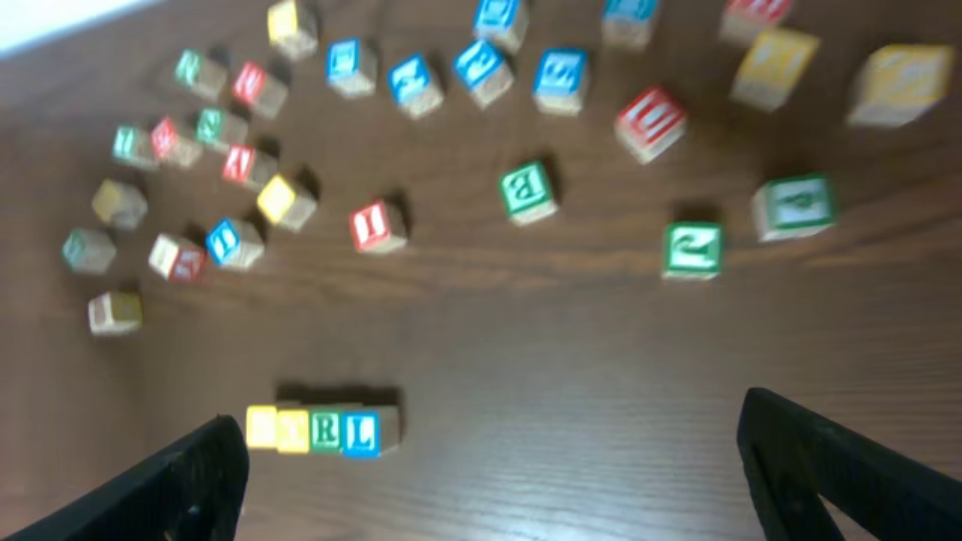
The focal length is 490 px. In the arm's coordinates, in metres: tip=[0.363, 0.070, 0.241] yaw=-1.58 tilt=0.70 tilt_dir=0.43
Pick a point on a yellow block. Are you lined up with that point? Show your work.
Yellow block: at (262, 414)
Where the gripper would land if it went straight down: (603, 388)
Offset right in the image: about -0.259 m
Offset up in the image: about -0.024 m
Image right, in the arm's axes = (cos(yaw), sin(yaw)) = (cos(-1.58), sin(-1.58)) = (-0.009, -1.000)
Image up, in the arm's axes = (-sin(yaw), cos(yaw)) = (1.000, -0.009)
Move = offset right * image right + offset up * image up = -0.259 * (-0.009, -1.000) + (-0.024) * (1.000, -0.009) = (-0.022, 0.259) m
New position = tip + move = (0.363, 0.070) + (-0.022, 0.259) = (0.341, 0.329) m
Distance to move = sqrt((-0.022)^2 + 0.259^2) = 0.260 m
Lined up (within 0.02 m)? 0.260 >= 0.02, so no
